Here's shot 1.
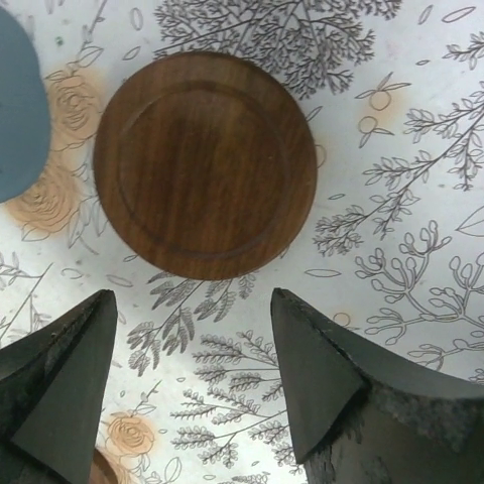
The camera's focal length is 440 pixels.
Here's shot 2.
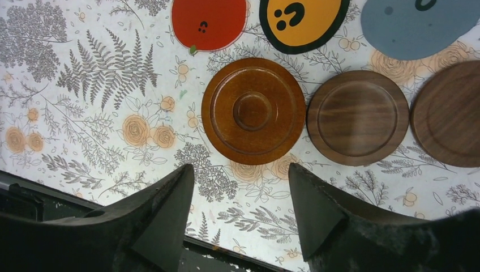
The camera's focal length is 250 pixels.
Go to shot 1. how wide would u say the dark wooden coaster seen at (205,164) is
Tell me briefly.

The dark wooden coaster seen at (205,164) is roughly 9.0 cm across.

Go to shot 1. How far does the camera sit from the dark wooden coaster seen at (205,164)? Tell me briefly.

The depth of the dark wooden coaster seen at (205,164) is 17.0 cm.

